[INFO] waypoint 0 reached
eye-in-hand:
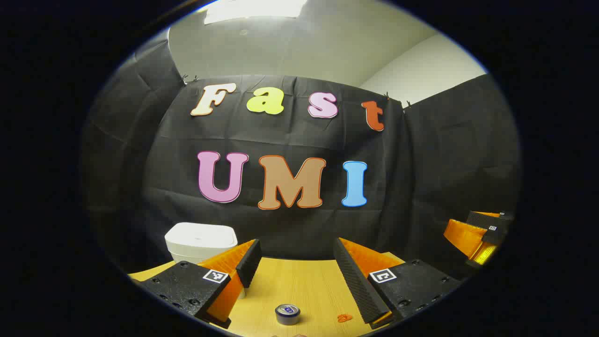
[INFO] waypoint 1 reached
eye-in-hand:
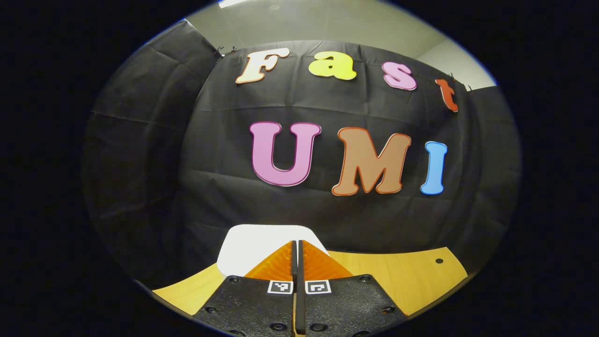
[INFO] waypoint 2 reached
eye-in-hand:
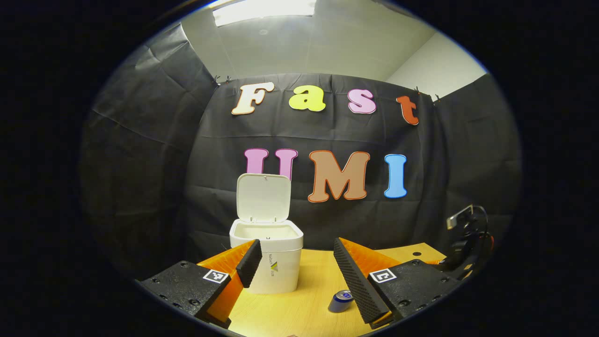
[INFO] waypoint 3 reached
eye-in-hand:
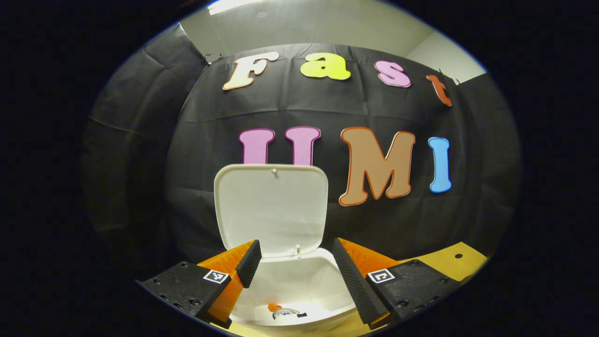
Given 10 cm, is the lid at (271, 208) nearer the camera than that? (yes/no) No
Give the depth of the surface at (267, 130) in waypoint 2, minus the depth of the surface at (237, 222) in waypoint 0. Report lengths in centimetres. 14.0 cm
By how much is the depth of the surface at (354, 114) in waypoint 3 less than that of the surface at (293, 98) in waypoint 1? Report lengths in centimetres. 8.2 cm
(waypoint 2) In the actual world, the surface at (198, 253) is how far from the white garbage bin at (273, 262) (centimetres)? About 84.3 cm
